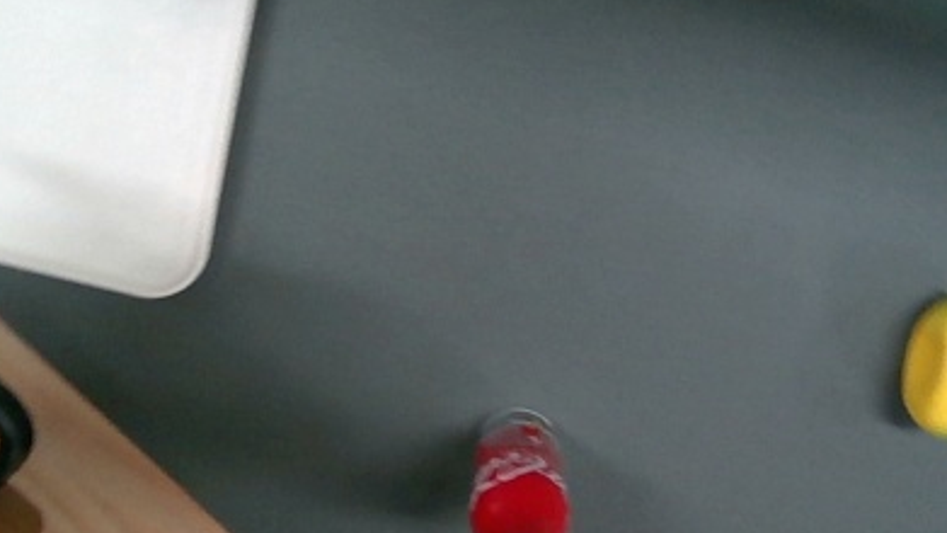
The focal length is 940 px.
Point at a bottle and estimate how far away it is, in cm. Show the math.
Pixel: (521, 509)
Edges: (471, 511), (570, 511)
Apparent size = 570 - 471 = 99 px
Actual size ≈ 5.1 cm
Distance = focal length · actual size / apparent size = 940 · 5.1 / 99 = 48.4 cm
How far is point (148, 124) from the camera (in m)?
0.540
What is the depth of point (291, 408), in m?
0.585
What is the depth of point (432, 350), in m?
0.581
